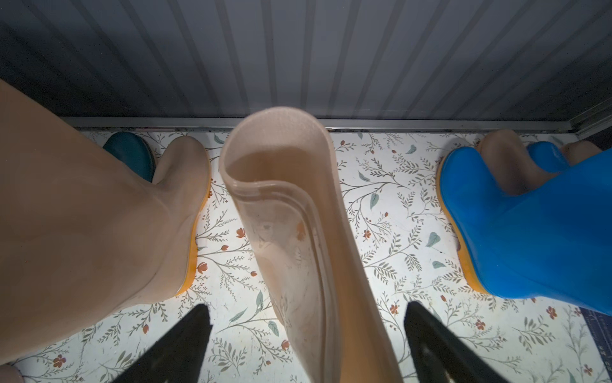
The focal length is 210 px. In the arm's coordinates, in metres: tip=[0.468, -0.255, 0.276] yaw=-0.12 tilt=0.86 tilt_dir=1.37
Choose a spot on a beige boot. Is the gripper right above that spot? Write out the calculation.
Beige boot: at (98, 250)
Where the gripper would land: (291, 291)
Offset right in the image ≈ -0.171 m
Offset up in the image ≈ 0.037 m
Image right, in the arm's axes = (cos(yaw), sin(yaw)) = (cos(-0.12), sin(-0.12)) = (0.993, -0.120)
Image up, in the arm's axes = (-sin(yaw), cos(yaw)) = (0.120, 0.993)
Move = offset right × image right + offset up × image up = -0.171 × (0.993, -0.120) + 0.037 × (0.120, 0.993) = (-0.165, 0.057) m
New position = tip + move = (0.468, -0.255) + (-0.165, 0.057) = (0.303, -0.198) m
Length of the move = √((-0.165)² + 0.057²) = 0.175 m
Lined up (within 0.02 m)? 0.175 ≥ 0.02, so no
